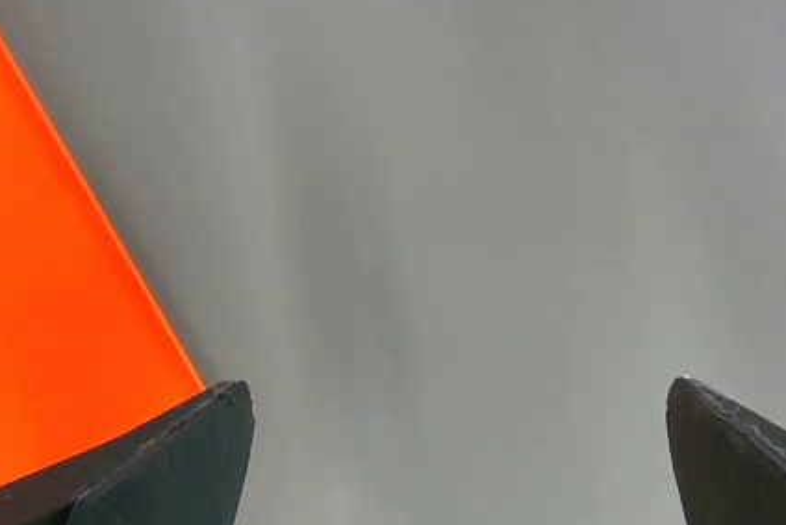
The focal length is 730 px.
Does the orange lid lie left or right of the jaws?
left
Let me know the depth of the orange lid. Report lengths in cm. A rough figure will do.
26
